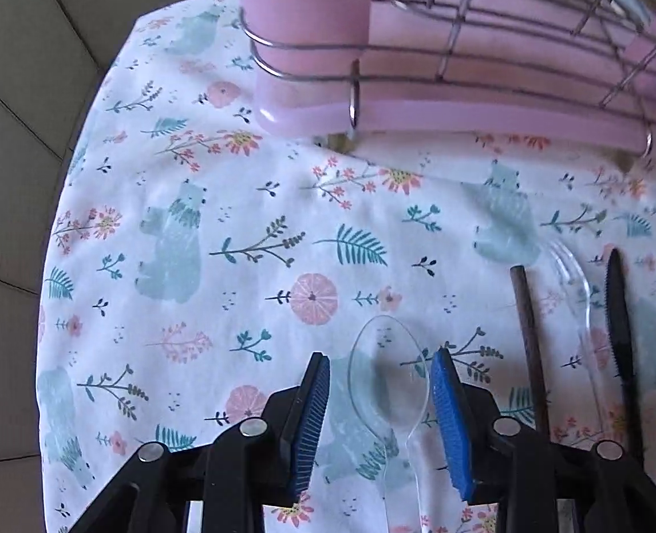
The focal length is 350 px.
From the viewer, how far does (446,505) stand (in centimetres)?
12.0

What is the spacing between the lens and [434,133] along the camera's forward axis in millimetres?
170

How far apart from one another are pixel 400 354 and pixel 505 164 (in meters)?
0.11

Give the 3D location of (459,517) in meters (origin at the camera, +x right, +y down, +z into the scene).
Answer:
(0.053, 0.110, 0.117)

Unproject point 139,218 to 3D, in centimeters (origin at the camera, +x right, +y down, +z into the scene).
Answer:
(-10.3, -2.6, 17.0)

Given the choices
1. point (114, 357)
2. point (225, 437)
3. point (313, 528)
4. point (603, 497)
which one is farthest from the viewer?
point (114, 357)

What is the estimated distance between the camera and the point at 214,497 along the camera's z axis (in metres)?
0.06

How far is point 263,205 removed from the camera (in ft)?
0.55

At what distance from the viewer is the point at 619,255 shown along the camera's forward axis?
141 millimetres

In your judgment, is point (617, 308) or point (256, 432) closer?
point (256, 432)

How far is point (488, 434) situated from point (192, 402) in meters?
0.12

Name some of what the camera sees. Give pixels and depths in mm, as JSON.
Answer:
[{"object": "floral tablecloth", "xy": [265, 214], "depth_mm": 166}]

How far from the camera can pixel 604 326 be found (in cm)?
13.6

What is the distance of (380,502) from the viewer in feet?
0.41

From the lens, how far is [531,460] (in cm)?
5.9

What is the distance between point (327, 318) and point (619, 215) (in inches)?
6.96

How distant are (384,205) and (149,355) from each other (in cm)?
13.2

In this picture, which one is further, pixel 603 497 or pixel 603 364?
pixel 603 364
